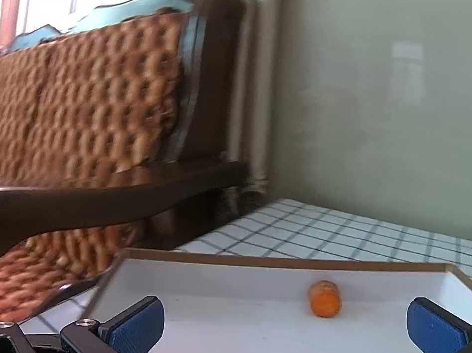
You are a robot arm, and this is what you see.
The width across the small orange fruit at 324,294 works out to 3cm.
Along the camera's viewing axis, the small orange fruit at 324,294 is 33cm out.
